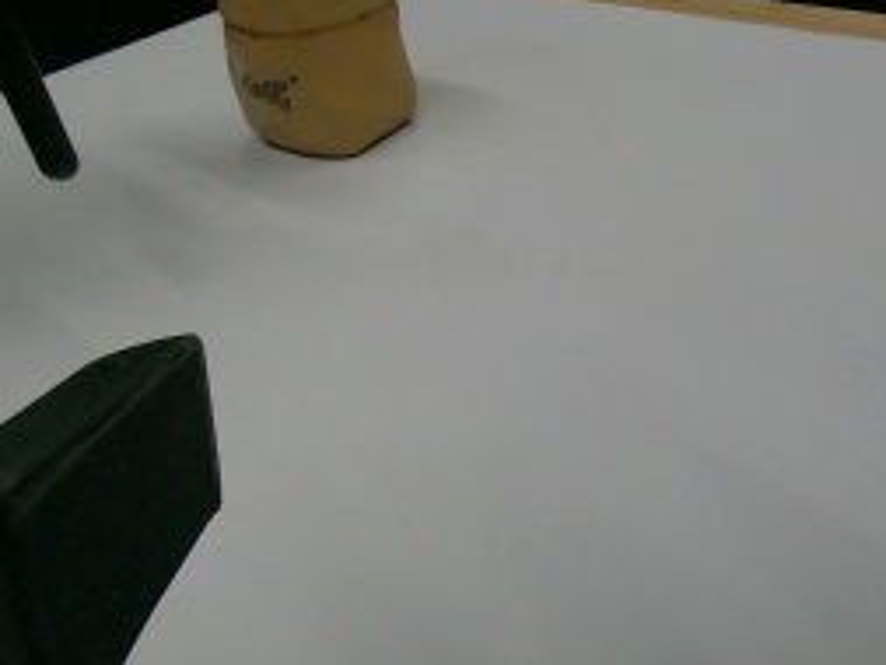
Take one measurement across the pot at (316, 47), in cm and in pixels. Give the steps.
Real size ≈ 7.8 cm
Opposite edges: (228, 66), (399, 30)
Apparent size = √((399 - 228)² + (66 - 30)²) = 175 px
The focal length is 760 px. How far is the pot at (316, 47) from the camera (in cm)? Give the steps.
Depth = focal length × real size / apparent size = 760 × 7.8 / 175 = 33.9 cm
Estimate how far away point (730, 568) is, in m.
0.165
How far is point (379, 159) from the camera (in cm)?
33.7
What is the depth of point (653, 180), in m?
0.296
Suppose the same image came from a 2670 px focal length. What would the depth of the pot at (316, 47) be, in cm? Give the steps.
Depth = focal length × real size / apparent size = 2670 × 7.8 / 175 = 119.0 cm
